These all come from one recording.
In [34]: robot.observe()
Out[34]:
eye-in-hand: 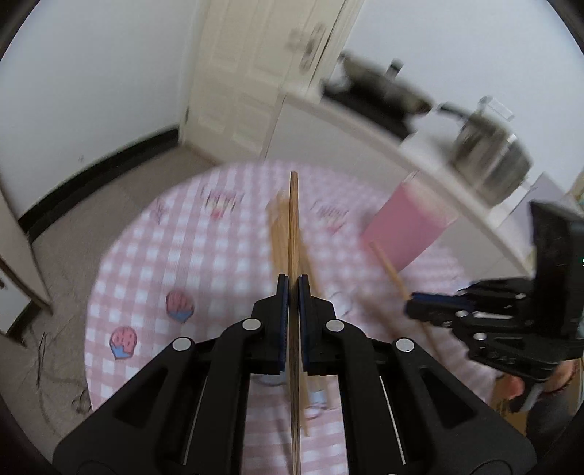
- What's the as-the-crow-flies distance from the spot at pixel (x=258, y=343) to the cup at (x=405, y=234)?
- 0.220 metres.
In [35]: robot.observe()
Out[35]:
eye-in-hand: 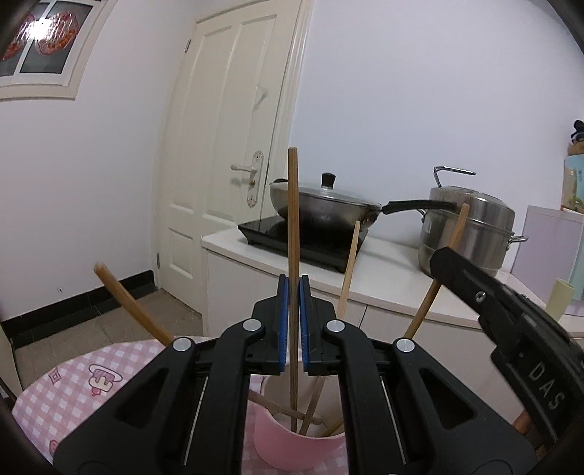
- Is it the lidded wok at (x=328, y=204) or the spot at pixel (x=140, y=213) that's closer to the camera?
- The lidded wok at (x=328, y=204).
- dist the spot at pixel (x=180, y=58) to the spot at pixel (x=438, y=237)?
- 1.745 metres.
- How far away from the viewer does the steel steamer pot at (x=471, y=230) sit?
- 0.401 metres.
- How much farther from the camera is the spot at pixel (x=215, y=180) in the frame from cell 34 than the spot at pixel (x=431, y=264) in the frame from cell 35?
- 0.181 metres.
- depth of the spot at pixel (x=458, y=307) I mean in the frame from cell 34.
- 0.128 metres.
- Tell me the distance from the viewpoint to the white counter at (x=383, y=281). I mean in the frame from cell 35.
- 0.447 metres.
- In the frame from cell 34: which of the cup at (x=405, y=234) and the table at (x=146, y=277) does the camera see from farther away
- The cup.
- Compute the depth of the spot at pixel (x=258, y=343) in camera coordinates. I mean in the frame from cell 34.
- 0.071 metres.
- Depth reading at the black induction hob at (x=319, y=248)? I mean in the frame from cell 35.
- 0.470 metres.
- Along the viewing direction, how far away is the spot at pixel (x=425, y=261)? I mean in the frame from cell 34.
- 0.321 metres.
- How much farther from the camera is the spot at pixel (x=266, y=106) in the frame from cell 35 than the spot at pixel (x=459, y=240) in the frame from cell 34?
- 0.432 metres.
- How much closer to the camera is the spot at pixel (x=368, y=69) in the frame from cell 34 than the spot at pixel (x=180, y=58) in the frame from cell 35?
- 0.615 metres.
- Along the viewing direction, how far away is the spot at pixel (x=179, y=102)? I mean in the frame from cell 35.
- 1.135 metres.
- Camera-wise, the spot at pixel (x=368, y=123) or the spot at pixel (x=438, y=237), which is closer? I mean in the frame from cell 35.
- The spot at pixel (x=438, y=237).
